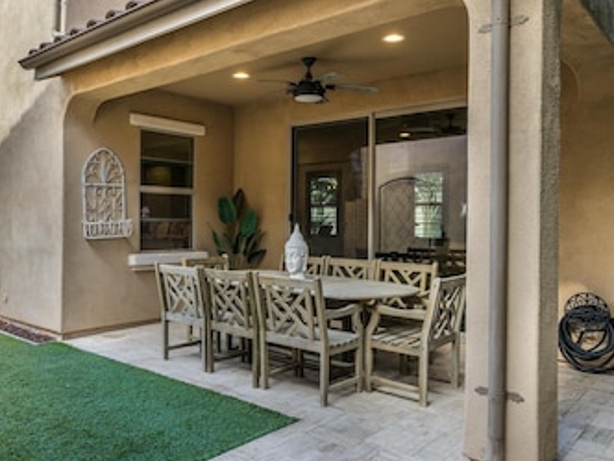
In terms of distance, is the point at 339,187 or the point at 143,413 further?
the point at 339,187

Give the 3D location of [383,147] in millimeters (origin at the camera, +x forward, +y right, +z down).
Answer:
(7216, 954, -1068)

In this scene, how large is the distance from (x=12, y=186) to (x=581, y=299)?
6.84 m

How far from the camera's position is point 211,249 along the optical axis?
8.12 m

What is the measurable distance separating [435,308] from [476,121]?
5.60ft

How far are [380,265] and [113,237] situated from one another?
3247mm

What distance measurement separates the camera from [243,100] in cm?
800

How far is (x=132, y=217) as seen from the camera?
275 inches

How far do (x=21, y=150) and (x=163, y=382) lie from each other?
3939mm

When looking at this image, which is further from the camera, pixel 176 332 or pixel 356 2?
pixel 176 332

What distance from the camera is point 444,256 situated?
273 inches

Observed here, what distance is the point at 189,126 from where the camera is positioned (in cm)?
767

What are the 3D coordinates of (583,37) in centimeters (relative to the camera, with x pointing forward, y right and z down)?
(446, 211, -148)

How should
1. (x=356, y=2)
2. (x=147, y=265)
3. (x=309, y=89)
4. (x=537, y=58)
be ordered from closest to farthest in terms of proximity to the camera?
(x=537, y=58)
(x=356, y=2)
(x=309, y=89)
(x=147, y=265)

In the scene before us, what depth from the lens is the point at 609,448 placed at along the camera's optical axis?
12.5ft

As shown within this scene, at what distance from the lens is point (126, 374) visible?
4994 millimetres

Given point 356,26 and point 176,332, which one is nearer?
point 356,26

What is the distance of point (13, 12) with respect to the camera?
703 centimetres

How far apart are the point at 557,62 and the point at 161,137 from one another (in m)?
5.40

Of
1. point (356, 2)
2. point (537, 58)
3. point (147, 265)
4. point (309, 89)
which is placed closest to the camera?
point (537, 58)

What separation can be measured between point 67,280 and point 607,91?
6.00 meters

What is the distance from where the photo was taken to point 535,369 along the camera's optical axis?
3164 millimetres

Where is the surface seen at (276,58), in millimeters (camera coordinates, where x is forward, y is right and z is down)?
(5896, -342, -1836)
